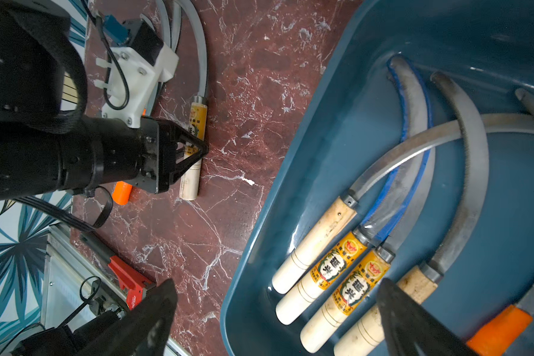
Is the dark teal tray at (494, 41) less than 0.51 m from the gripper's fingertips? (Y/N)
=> Y.
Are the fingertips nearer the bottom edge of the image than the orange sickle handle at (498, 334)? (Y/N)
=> N.
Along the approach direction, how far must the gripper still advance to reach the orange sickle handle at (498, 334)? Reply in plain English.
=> Projected onto the approach axis, the distance from the fingertips to the orange sickle handle at (498, 334) comes to 35 mm.
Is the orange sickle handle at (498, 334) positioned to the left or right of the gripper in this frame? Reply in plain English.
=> In the photo, the orange sickle handle at (498, 334) is found to the right of the gripper.
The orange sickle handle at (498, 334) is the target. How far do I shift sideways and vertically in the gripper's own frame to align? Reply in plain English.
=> The sideways and vertical offset from the gripper's axis to the orange sickle handle at (498, 334) is 188 mm right and 101 mm down.
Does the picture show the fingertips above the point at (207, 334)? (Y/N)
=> Y.
